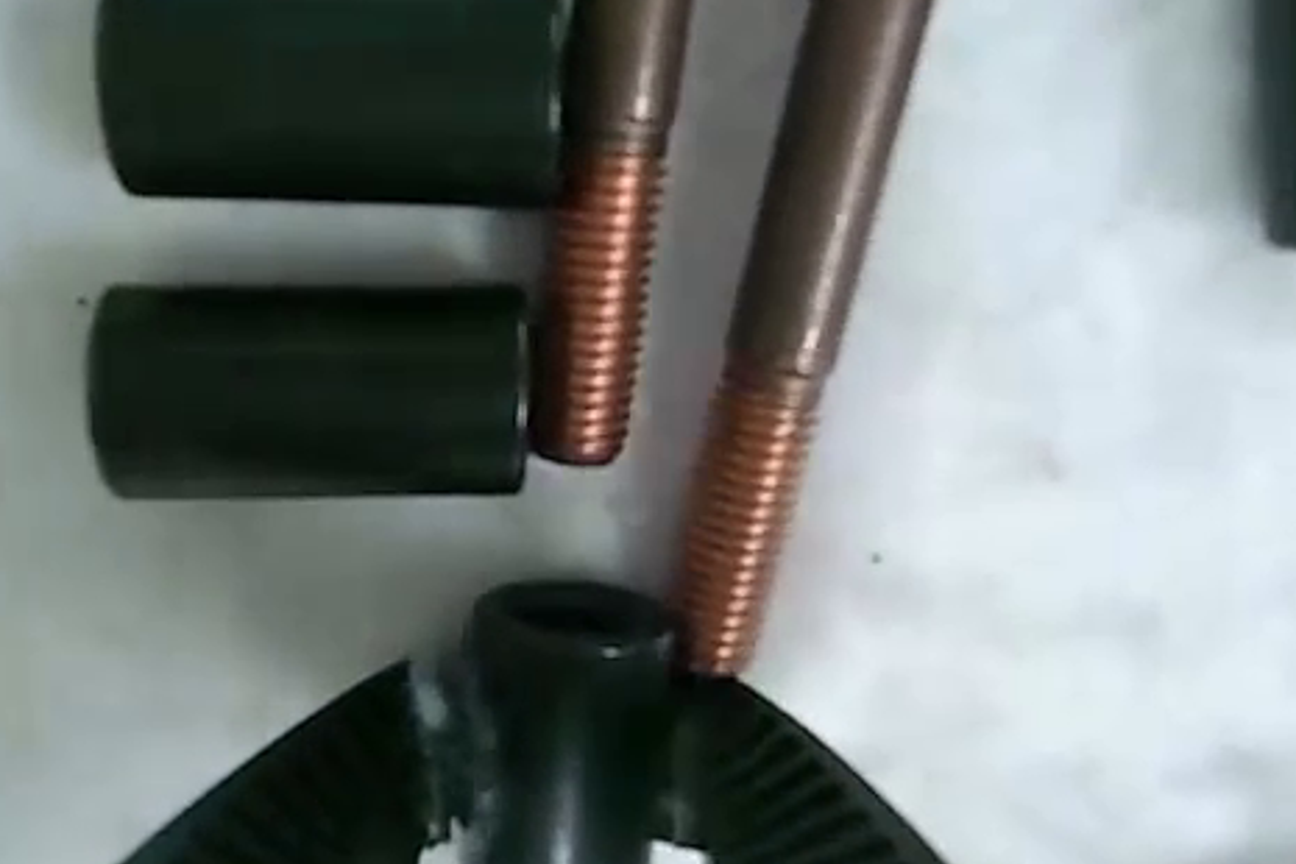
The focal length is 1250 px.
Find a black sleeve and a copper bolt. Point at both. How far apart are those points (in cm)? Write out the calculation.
Black sleeve: at (561, 829), depth ≈ 10.4 cm
Copper bolt: at (834, 232), depth ≈ 10.3 cm
Difference across the image ≈ 5.4 cm
Depth difference = 10.4 - 10.3 = 0.1 cm
Total distance = sqrt(difference across the image^2 + depth difference^2) = sqrt(5.4^2 + 0.1^2) = 5.4 cm
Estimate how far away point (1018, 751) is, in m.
0.125
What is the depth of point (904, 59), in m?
0.100
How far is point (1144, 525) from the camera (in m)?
0.121
